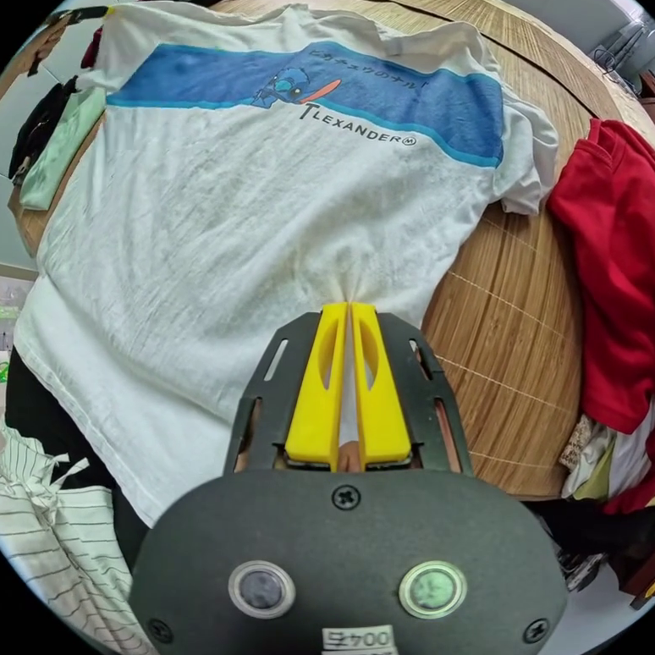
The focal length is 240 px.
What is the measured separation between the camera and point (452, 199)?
17.8cm

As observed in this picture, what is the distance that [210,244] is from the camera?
18.8 cm

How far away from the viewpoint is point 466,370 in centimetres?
18.9

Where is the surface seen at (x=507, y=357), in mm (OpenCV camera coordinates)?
(172, 31, 186)

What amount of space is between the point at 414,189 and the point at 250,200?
147 mm

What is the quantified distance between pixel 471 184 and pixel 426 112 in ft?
0.324

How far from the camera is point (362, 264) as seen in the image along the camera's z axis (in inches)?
7.34

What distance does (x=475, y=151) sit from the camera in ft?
0.543

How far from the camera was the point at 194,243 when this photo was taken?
7.46 inches

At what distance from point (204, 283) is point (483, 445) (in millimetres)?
300

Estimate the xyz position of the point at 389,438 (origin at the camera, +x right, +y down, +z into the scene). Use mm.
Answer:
(18, 32, 63)

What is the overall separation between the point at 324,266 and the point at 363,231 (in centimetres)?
4.5

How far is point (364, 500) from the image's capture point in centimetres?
4.5

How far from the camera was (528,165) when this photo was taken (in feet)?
0.490

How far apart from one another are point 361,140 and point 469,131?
0.381 ft

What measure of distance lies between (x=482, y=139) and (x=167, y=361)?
37.6cm

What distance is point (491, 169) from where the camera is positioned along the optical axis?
164 millimetres

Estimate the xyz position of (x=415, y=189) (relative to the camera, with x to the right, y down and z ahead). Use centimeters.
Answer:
(7.7, -12.4, 18.2)
